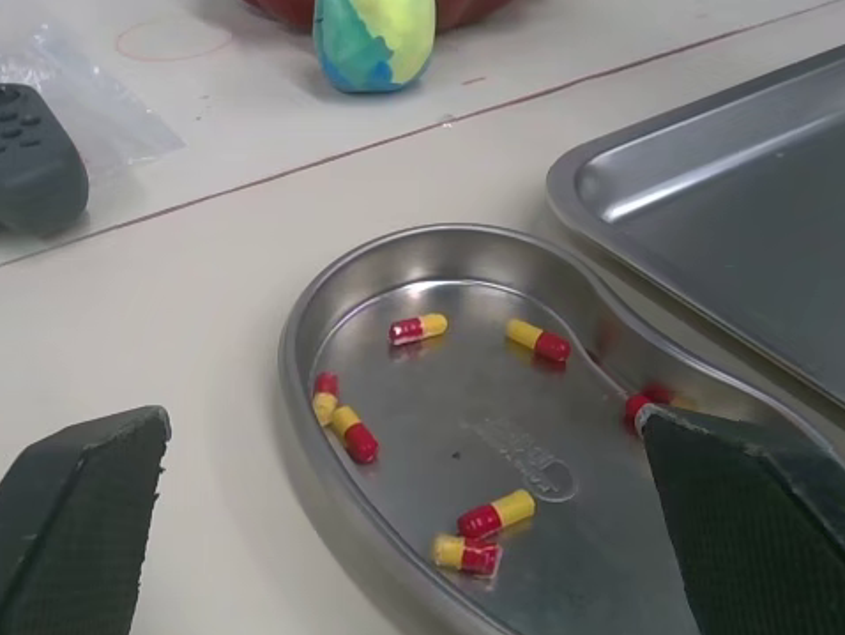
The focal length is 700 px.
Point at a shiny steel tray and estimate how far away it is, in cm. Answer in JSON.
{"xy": [584, 611], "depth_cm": 16.7}
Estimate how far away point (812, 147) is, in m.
0.326
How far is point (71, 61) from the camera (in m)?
0.353
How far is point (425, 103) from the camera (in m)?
0.371
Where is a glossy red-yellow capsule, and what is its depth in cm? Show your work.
Location: (510, 510)
Edge pixels: (458, 531), (534, 500)
Size in pixels = √((534 − 458)² + (531 − 500)²) = 82 px
Real size ≈ 2.3 cm
Depth = focal length × real size ÷ size in pixels = 700 × 2.3 ÷ 82 = 19.6 cm
